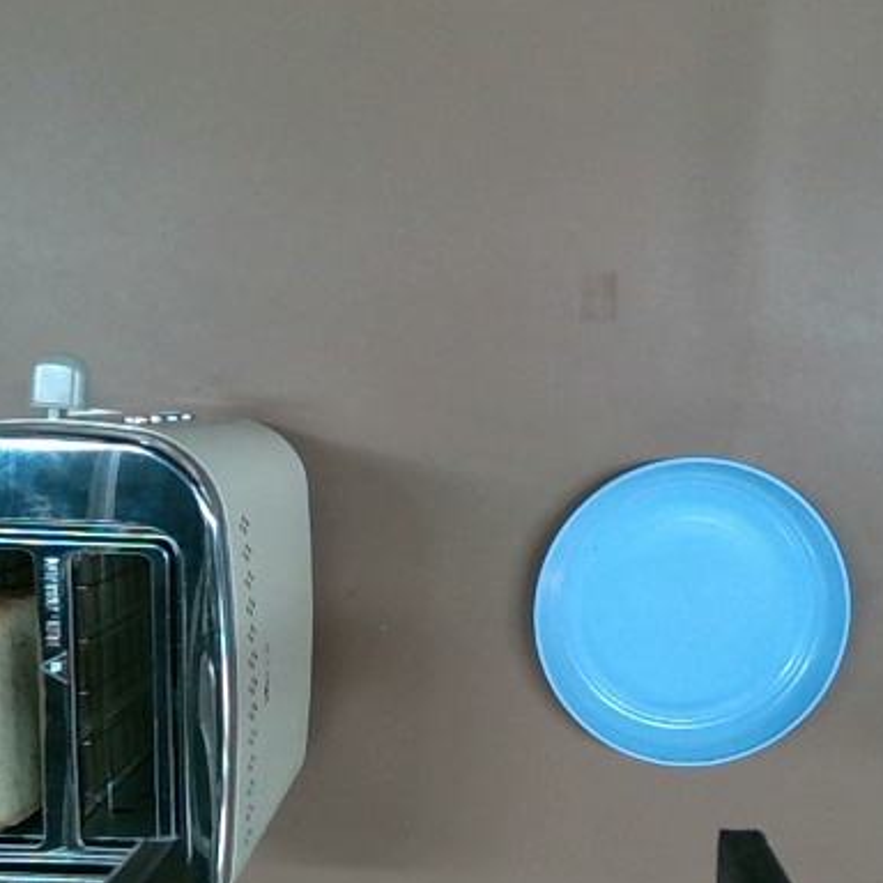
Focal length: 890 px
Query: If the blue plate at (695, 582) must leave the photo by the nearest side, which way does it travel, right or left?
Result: right
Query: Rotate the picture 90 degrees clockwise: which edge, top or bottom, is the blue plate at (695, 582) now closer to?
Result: bottom
